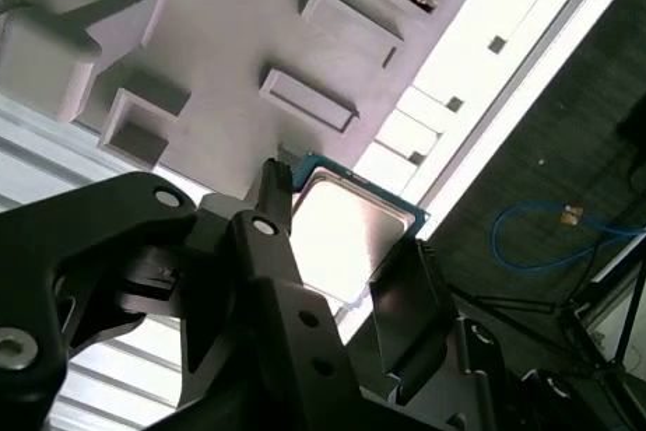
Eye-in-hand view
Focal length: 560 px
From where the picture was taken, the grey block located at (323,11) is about 0.29 meters away.
